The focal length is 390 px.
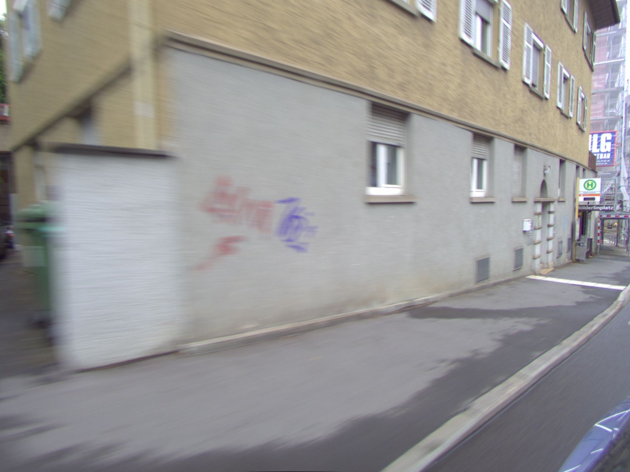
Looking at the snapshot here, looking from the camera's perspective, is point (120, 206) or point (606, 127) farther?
point (606, 127)

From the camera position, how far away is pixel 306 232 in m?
5.04

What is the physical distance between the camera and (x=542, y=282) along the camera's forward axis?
1045 centimetres

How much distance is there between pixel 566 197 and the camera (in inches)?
595

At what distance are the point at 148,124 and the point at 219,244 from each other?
4.62 feet

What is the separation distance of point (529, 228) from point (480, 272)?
11.3 ft

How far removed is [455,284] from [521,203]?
14.4 ft

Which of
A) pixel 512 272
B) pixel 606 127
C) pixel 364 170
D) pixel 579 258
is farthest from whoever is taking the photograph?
pixel 606 127

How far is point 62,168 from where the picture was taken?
3.08 m

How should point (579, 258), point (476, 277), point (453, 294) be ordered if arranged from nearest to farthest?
point (453, 294)
point (476, 277)
point (579, 258)

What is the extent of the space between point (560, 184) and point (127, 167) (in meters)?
15.2

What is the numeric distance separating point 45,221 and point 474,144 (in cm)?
849

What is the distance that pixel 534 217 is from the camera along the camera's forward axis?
11653 mm

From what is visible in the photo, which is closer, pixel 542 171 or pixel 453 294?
pixel 453 294

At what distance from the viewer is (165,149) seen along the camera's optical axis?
3660 mm

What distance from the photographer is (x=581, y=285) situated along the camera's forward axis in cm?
1023

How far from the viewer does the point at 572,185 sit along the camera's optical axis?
16217 millimetres

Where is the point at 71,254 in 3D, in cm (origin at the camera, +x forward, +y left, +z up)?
(320, 207, -15)

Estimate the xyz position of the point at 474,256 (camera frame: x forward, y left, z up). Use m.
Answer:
(8.85, -3.50, -0.43)

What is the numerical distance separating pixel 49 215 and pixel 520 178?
11.5m

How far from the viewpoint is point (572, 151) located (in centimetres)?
1606

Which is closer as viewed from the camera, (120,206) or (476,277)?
(120,206)

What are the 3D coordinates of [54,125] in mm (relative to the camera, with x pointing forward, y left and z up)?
(7052, 4904, 1996)
